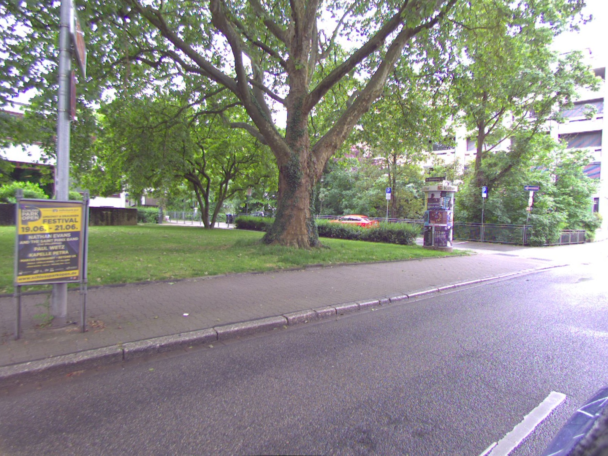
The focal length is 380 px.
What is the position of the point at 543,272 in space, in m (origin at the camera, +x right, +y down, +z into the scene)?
(7.34, 1.32, 12.00)

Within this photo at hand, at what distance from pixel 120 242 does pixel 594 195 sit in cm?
3868

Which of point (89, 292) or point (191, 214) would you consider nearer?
point (89, 292)

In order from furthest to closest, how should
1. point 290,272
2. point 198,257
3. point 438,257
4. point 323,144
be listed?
point 438,257 > point 323,144 > point 198,257 > point 290,272

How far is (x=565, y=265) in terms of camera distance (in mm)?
14815

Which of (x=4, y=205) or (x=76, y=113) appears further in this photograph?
(x=4, y=205)

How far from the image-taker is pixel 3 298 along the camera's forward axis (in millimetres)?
5480

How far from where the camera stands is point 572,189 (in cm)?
2864

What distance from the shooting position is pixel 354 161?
3992cm

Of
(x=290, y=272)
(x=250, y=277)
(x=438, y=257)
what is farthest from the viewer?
(x=438, y=257)

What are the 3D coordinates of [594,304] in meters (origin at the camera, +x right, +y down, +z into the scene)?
(5.46, 1.38, 7.41)

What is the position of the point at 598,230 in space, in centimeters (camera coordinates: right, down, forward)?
(2528, 17, 3372)

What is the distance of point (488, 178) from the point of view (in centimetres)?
2613

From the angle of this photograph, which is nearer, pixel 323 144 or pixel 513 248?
pixel 323 144

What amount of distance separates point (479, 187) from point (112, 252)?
23.6m

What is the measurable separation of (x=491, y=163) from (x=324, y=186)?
15.4m

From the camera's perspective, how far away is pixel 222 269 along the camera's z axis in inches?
337

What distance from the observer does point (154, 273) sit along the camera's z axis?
7.60 m

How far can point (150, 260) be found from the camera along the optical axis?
9.00 metres

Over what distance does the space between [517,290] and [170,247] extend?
972cm

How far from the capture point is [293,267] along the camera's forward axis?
9.66 meters

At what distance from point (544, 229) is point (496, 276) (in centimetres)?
1528

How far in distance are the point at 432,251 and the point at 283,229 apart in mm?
6397
